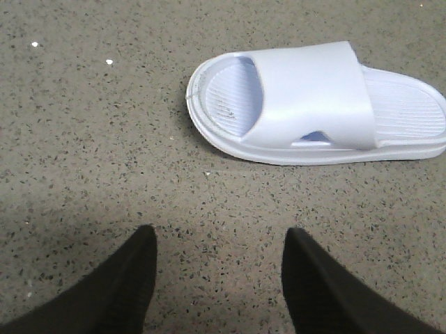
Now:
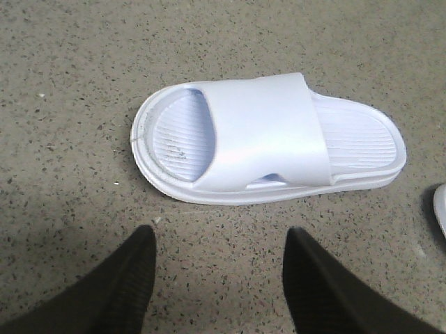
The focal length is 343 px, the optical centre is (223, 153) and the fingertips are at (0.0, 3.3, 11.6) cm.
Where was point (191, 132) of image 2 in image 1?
[240, 96]
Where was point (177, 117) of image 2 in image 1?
[227, 82]
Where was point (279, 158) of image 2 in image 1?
[324, 116]
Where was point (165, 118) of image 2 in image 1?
[216, 82]
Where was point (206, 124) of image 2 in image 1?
[253, 90]
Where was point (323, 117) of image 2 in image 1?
[369, 88]
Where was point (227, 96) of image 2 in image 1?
[275, 61]
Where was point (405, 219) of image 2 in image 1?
out of view
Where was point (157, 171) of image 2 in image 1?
[209, 124]
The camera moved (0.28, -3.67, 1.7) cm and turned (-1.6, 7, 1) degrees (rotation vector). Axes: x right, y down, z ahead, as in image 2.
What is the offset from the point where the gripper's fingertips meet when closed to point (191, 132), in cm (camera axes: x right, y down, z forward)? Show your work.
In image 1: (240, 96)
Lens distortion: small
Without the rotation = (240, 96) rotated by (1.6, -7, -1) degrees = (197, 86)
Disparity in y = 86 - 132 = -46 px
Pixels from centre = 86 - 153 = -67 px
Depth = (focal length · move down - pixels from centre · move ahead) / disparity = (343 · (-3.67) - (-67) · 1.7) / (-46) = (-1258.81 - (-113.9)) / (-46) = -1144.91 / (-46) = 24.9 cm
Right of the camera = (x - centre x) · depth / focal length = (191 - 223) · 24.9 / 343 = -2.3 cm
Down from the camera = (y - centre y) · depth / focal length = (132 - 153) · 24.9 / 343 = -1.5 cm
Offset = (right, down, depth) - fingertips = (-2.3, -1.5, 24.9) - (0.0, 3.3, 11.6) = (-2.3, -4.8, 13.3) cm
If I closed now, would that point be between the fingertips? no
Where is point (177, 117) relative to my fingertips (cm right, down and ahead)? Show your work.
In image 1: (227, 82)
Lens distortion: small
Without the rotation = (227, 82) rotated by (1.6, -7, -1) degrees = (183, 72)
Disparity in y = 72 - 117 = -45 px
Pixels from centre = 72 - 153 = -81 px
Depth = (focal length · move down - pixels from centre · move ahead) / disparity = (343 · (-3.67) - (-81) · 1.7) / (-45) = (-1258.81 - (-137.7)) / (-45) = -1121.11 / (-45) = 24.9 cm
Right of the camera = (x - centre x) · depth / focal length = (177 - 223) · 24.9 / 343 = -3.3 cm
Down from the camera = (y - centre y) · depth / focal length = (117 - 153) · 24.9 / 343 = -2.6 cm
Offset = (right, down, depth) - fingertips = (-3.3, -2.6, 24.9) - (0.0, 3.3, 11.6) = (-3.3, -5.9, 13.3) cm
If I closed now, would that point be between the fingertips? no
